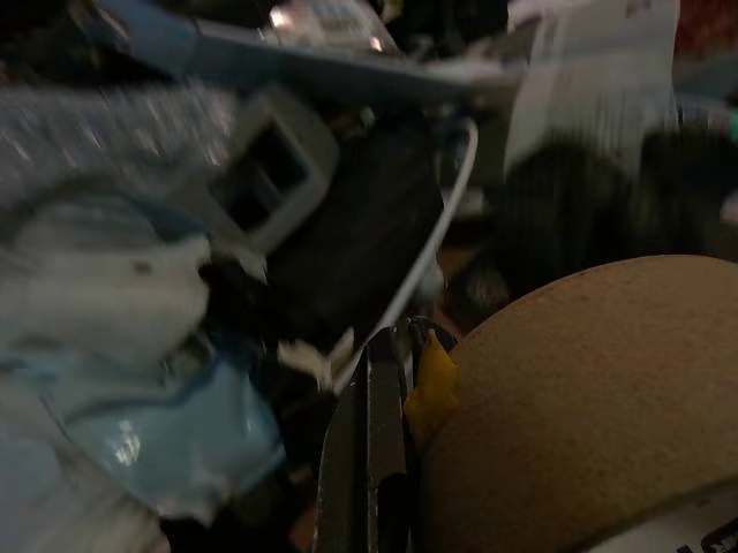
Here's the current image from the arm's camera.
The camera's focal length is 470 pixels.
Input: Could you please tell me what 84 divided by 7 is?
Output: It's 12.
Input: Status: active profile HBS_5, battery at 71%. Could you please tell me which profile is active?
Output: HBS_5
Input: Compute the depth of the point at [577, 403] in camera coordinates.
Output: 5.9 cm
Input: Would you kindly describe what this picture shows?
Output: A dim, blurry view of a cluttered pile with plastic packaging, a light blue bag-like item, a grey frame-like object and a large round tan object beside a dark gripper.
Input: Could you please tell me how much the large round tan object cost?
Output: Can't tell from a photo.
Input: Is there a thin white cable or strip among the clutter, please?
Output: Yes, a thin white cable or strip runs through the clutter.
